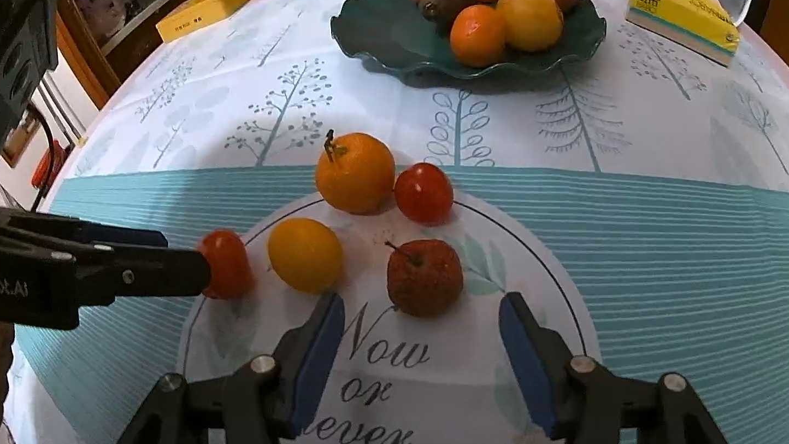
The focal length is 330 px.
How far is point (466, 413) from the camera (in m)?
0.11
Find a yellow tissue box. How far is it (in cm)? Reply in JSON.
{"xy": [221, 1], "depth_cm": 39.6}
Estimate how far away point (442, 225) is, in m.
0.16
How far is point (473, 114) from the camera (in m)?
0.20
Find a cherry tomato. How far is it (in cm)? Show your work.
Pixel: (424, 193)
Edges: (423, 163), (423, 223)
Apparent size = 223 - 163 = 60 px
Actual size: about 2.8 cm
Depth = focal length * actual size / apparent size = 330 * 2.8 / 60 = 15.4 cm
